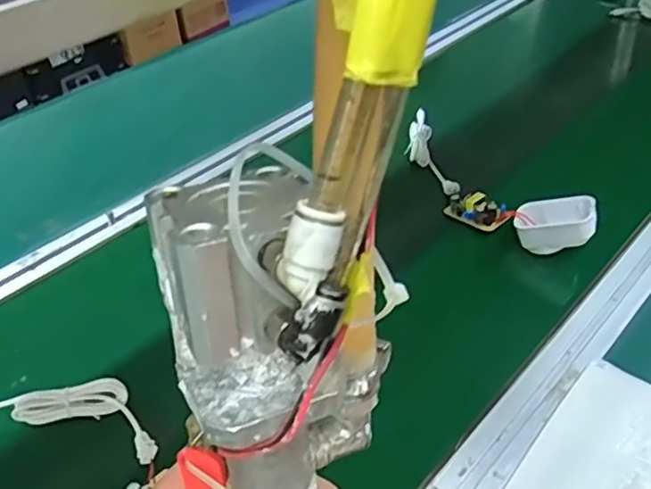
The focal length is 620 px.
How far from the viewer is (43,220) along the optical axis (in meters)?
0.654

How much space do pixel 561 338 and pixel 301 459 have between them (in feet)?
1.330

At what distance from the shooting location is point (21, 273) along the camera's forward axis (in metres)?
0.616

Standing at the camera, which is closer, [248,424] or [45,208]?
[248,424]

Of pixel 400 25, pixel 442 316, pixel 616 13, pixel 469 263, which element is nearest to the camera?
pixel 400 25

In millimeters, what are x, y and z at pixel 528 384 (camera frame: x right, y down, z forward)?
(164, 113, 500)

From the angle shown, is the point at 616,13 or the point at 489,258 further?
the point at 616,13

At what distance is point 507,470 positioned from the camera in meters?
0.427

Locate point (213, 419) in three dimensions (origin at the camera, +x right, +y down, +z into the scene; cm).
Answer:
(-2.8, 4.3, 15.4)

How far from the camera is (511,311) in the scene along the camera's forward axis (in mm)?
685

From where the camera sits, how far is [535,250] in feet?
1.989

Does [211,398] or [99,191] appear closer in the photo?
[211,398]

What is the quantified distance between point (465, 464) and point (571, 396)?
0.096m

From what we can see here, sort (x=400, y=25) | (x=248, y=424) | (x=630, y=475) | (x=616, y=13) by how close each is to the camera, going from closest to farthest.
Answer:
1. (x=400, y=25)
2. (x=248, y=424)
3. (x=630, y=475)
4. (x=616, y=13)

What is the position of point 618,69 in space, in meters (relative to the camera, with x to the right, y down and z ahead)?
(0.758, -0.454, 1.607)

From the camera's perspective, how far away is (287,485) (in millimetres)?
178

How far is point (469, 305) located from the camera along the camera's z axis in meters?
0.715

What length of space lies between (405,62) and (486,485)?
38.3 centimetres

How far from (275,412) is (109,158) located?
0.547 m

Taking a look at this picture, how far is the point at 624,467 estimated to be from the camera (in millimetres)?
418

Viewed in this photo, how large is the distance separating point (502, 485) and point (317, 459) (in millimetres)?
279

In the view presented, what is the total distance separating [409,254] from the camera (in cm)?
71.5

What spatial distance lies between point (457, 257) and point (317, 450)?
510 mm
